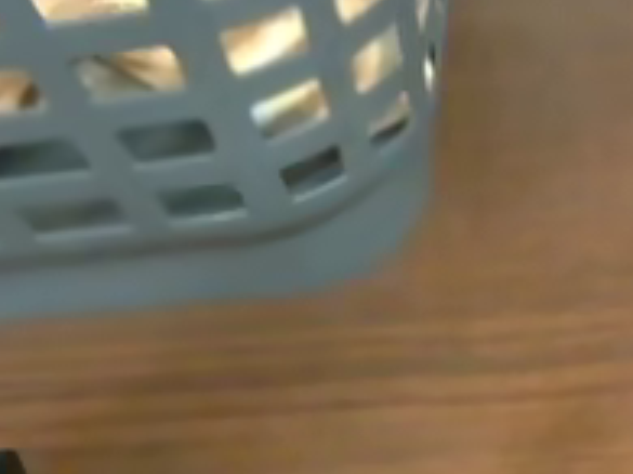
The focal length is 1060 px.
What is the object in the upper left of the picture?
It is a grey-blue plastic basket with rectangular holes in its sides.
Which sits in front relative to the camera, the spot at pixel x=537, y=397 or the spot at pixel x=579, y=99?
The spot at pixel x=537, y=397 is closer to the camera.
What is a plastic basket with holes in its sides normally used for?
Holding and carrying things
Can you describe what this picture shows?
A blurry close-up shows the lower corner of a grey-blue plastic basket with holes, resting on a brown wood-grain surface, with some light tan contents visible through the gaps.
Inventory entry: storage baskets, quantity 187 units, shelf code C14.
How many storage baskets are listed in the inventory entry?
The entry lists 187 units.
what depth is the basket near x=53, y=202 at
That's 303 millimetres.
